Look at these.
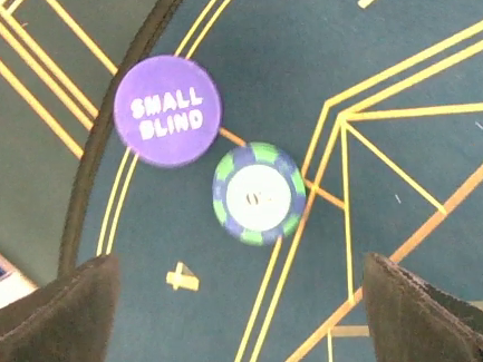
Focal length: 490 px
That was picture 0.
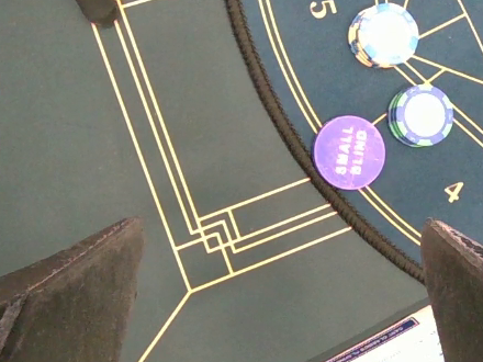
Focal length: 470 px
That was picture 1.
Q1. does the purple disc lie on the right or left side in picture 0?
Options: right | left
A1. left

